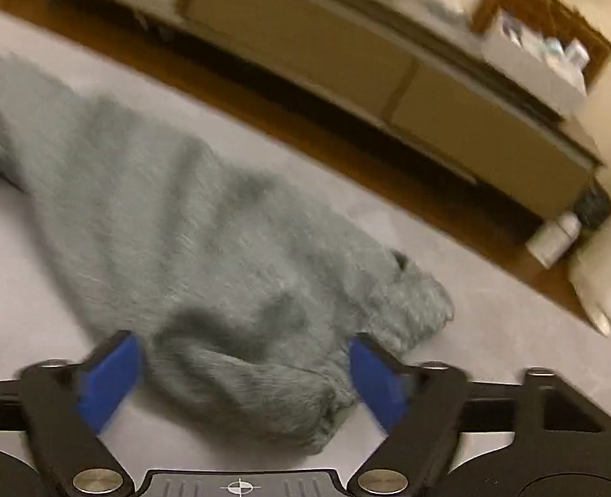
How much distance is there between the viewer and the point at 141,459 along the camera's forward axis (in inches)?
5.64

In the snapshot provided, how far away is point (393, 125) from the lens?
1.096 meters

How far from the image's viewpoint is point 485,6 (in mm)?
1156

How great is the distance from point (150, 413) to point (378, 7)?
1.028 m

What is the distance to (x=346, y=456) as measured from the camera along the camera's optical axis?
0.555ft

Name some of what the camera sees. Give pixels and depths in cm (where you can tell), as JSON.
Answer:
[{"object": "long TV cabinet", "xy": [300, 12], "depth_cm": 99.2}, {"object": "grey knitted garment", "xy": [171, 213]}]

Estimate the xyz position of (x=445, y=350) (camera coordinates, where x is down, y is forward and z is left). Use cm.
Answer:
(5.5, 25.2, -7.7)

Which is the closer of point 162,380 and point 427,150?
point 162,380

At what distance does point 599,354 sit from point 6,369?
0.386 m

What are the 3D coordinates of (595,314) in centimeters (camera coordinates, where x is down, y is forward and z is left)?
(19.5, 123.1, -86.4)

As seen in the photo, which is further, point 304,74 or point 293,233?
point 304,74

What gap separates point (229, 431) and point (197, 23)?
112.5cm

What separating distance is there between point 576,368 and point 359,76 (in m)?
0.891

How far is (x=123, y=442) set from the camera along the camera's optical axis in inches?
5.69

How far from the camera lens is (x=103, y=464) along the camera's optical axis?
0.059 metres

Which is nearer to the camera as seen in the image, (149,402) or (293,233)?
(149,402)

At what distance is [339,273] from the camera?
0.198m

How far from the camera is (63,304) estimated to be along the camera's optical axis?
0.165 m
